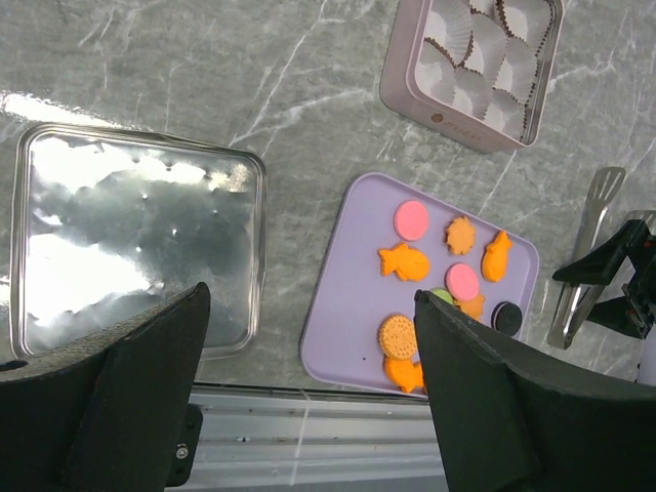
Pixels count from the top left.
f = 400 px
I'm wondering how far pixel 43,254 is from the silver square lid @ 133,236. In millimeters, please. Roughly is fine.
Approx. 64 mm.
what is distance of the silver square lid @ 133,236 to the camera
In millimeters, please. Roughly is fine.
Approx. 327 mm.
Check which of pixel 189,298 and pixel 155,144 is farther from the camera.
Pixel 155,144.
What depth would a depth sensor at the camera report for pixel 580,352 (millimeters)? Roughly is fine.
Approx. 616 mm.
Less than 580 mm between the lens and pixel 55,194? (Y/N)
Y.
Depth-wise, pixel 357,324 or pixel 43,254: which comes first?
Pixel 43,254.
